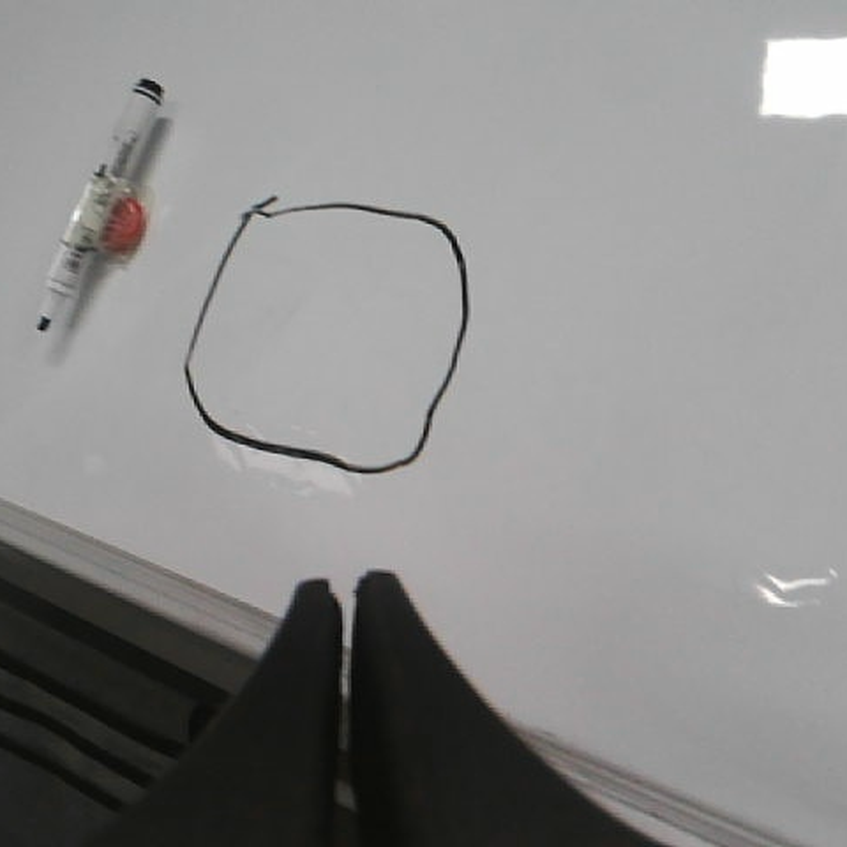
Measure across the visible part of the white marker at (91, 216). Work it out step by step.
Real size ≈ 13.9 cm
Opposite edges: (40, 330), (153, 81)
Size in pixels = √((153 − 40)² + (330 − 81)²) = 273 px
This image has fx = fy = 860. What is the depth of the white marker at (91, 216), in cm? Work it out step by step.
Depth = focal length × real size / size in pixels = 860 × 13.9 / 273 = 43.8 cm
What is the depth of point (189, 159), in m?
0.44
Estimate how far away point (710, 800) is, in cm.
27.6
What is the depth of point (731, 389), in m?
0.30
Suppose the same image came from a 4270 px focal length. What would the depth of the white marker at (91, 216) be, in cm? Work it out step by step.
Depth = focal length × real size / size in pixels = 4270 × 13.9 / 273 = 217.4 cm
